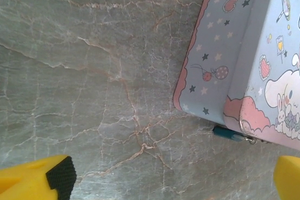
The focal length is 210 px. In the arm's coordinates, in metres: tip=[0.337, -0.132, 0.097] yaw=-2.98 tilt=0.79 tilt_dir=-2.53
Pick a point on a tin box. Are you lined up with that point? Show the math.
Tin box: pixel (271, 59)
Going straight down, the gripper lands at: (96, 122)
Offset right in the image ≈ 0.108 m
Offset up in the image ≈ 0.044 m
Image right, in the arm's axes = (cos(yaw), sin(yaw)) = (cos(-2.98), sin(-2.98)) = (-0.987, -0.161)
Image up, in the arm's axes = (-sin(yaw), cos(yaw)) = (0.161, -0.987)
Move = offset right · image right + offset up · image up = 0.108 · (-0.987, -0.161) + 0.044 · (0.161, -0.987) = (-0.100, -0.061) m
Target = tip + move = (0.337, -0.132) + (-0.100, -0.061) = (0.237, -0.193) m
Distance to move = √((-0.100)² + (-0.061)²) = 0.117 m
Lined up (within 0.02 m)? 0.117 ≥ 0.02, so no
